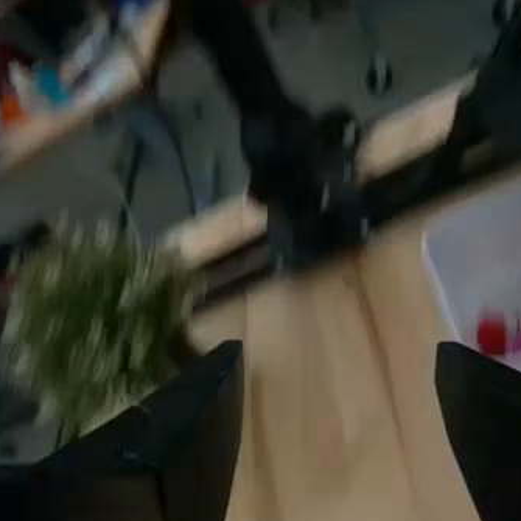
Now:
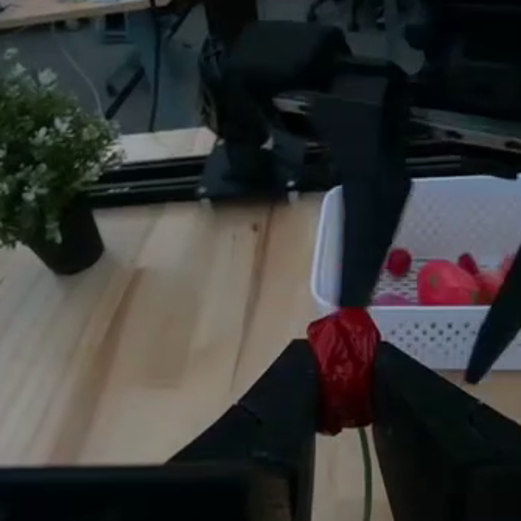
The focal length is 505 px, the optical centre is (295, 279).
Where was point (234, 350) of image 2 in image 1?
[390, 429]
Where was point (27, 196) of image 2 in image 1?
[135, 360]
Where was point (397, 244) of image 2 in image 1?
[507, 254]
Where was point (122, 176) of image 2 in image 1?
[193, 280]
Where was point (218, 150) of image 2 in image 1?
[275, 220]
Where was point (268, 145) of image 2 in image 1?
[324, 203]
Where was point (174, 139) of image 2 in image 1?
[224, 220]
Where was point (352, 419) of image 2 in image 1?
on the gripper
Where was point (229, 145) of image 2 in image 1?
[288, 214]
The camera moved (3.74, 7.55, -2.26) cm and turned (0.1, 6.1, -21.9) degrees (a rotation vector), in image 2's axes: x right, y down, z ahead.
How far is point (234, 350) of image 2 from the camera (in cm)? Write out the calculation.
Match in image 1: (390, 429)
Lens distortion: small
With the camera's turn undone = (390, 429) rotated by (-0.1, -6.1, 21.9) degrees = (274, 443)
Disparity in y = 443 - 350 = 93 px
Pixels from centre = 443 - 279 = 164 px
Depth = (focal length · move down - pixels from centre · move ahead) / disparity = (505 · 7.55 - 164 · (-2.26)) / 93 = (3812.75 - (-370.64)) / 93 = 4183.39 / 93 = 45.0 cm
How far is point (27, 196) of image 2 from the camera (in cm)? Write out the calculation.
Match in image 1: (135, 360)
Lens distortion: small
With the camera's turn undone = (135, 360) rotated by (-0.1, -6.1, 21.9) degrees = (55, 286)
Disparity in y = 286 - 196 = 90 px
Pixels from centre = 286 - 279 = 7 px
Depth = (focal length · move down - pixels from centre · move ahead) / disparity = (505 · 7.55 - 7 · (-2.26)) / 90 = (3812.75 - (-15.82)) / 90 = 3828.57 / 90 = 42.5 cm
